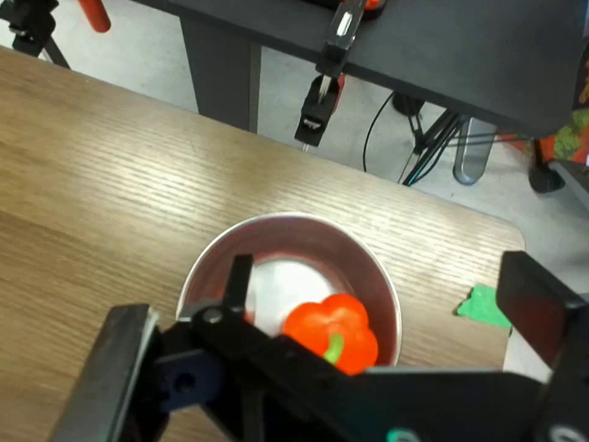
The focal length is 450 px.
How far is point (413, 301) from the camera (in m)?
0.303
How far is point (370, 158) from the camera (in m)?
1.065
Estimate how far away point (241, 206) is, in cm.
30.6
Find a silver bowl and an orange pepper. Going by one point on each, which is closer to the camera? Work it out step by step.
Silver bowl: at (315, 263), depth ≈ 30.5 cm
Orange pepper: at (326, 326), depth ≈ 25.2 cm
Compare the depths: 25.2 < 30.5
Answer: orange pepper
